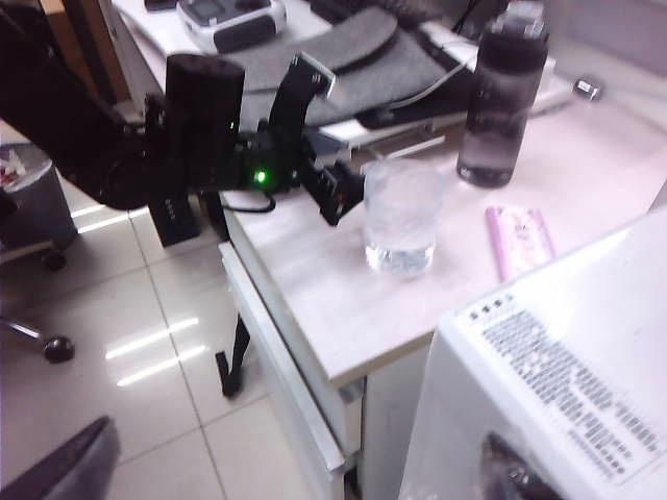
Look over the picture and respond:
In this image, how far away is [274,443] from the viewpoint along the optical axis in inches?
44.76

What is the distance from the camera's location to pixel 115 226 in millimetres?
1699

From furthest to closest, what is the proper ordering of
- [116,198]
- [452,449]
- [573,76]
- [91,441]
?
1. [573,76]
2. [116,198]
3. [452,449]
4. [91,441]

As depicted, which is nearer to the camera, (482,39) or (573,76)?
(482,39)

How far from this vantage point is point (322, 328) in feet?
1.492

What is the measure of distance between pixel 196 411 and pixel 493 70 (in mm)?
1053

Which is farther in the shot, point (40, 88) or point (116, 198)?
point (116, 198)

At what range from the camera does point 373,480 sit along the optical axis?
1.997 ft

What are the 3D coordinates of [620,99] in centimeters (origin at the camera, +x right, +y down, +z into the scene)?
(44.8, -23.8, 75.8)

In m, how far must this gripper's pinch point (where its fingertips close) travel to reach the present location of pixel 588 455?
0.119

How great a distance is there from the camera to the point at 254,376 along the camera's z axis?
126.7 centimetres

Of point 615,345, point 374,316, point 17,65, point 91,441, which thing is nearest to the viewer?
point 91,441

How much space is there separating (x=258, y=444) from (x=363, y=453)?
25.78 inches

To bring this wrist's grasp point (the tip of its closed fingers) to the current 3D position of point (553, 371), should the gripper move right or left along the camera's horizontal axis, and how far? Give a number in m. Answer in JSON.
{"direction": "right", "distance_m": 0.092}

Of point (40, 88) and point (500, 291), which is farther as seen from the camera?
point (40, 88)

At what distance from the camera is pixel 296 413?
682mm

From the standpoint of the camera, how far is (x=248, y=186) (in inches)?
17.53

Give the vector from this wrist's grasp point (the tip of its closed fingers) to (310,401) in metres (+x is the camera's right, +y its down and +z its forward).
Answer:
(-0.029, 0.161, 0.517)

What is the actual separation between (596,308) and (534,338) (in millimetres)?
33

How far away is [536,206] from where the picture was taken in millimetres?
579

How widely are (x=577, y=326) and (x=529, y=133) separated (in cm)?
56.7

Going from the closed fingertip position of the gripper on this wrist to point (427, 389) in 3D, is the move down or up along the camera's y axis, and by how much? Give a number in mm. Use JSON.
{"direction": "down", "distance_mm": 33}

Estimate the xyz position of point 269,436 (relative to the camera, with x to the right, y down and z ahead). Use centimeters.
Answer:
(-16.9, 45.5, 114.8)

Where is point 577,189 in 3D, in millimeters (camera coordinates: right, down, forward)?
(302, -75, 603)

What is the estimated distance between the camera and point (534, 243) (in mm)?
527

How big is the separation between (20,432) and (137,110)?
1.383m

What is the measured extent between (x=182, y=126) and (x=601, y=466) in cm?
35.0
